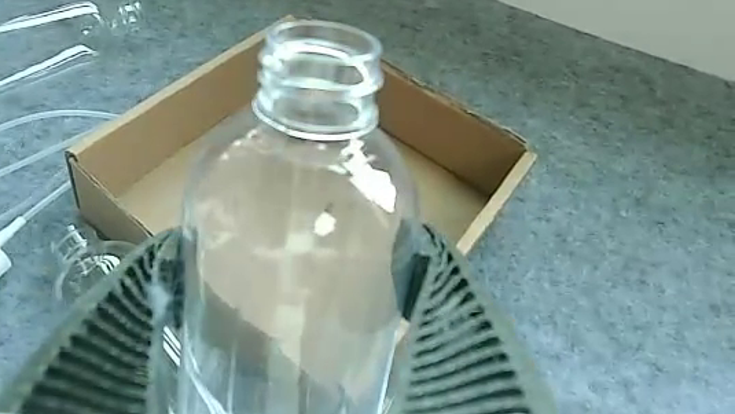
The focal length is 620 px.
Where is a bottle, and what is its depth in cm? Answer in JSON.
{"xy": [300, 207], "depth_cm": 10.9}
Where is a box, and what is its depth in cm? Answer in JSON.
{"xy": [128, 168], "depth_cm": 29.1}
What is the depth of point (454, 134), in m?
0.32
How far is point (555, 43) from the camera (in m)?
0.44
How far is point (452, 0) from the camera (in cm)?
46.0
